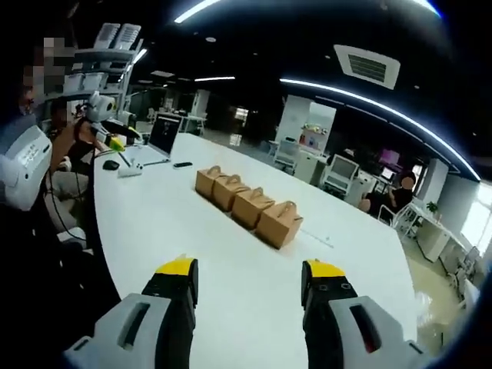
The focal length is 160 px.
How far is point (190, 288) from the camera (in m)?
0.073
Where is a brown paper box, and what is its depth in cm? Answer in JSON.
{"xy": [279, 224], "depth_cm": 42.4}
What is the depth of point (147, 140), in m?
1.136
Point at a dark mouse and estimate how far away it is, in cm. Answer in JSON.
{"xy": [111, 164], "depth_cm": 55.7}
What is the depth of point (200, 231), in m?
0.428
